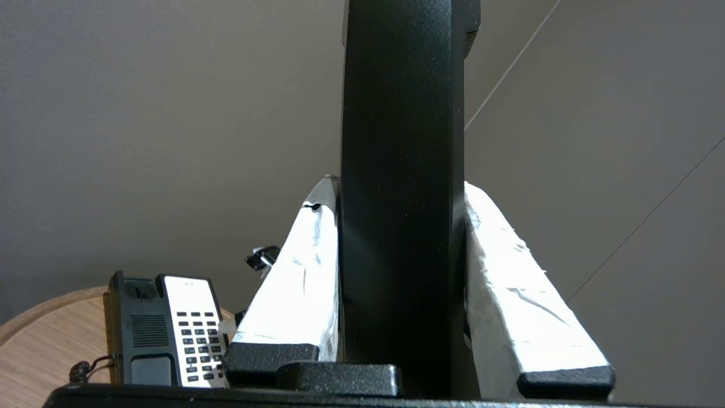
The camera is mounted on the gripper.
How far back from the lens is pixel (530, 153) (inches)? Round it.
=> 39 inches.
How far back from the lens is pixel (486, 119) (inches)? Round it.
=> 43 inches.
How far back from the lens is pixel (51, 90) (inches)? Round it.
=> 19 inches.
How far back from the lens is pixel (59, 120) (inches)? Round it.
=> 20 inches.
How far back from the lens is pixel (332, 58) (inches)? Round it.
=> 28 inches.
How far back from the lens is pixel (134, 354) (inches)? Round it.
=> 19 inches.
